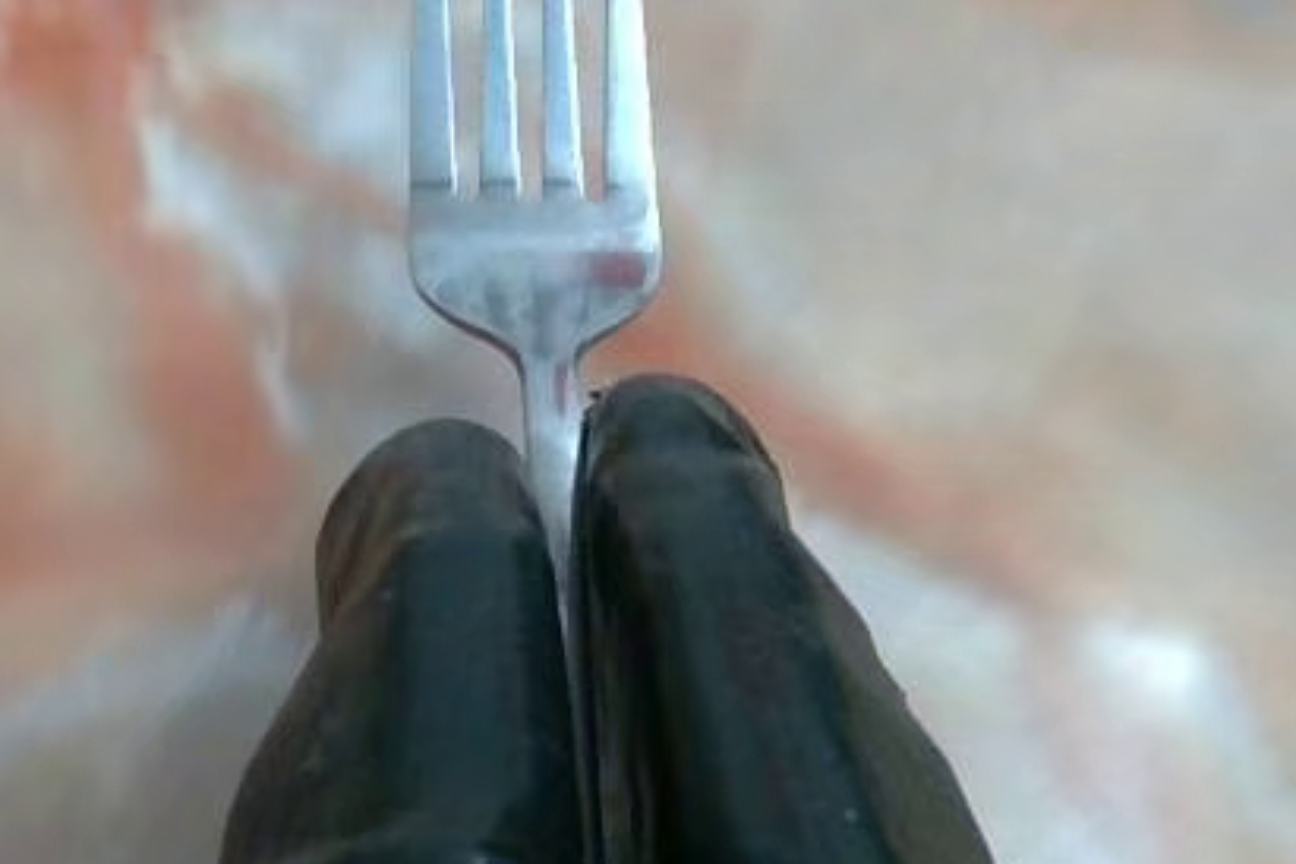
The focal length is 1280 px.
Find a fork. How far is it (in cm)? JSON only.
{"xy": [540, 272], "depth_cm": 12.4}
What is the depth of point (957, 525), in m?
0.141
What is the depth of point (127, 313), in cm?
16.2
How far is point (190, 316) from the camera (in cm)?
16.2
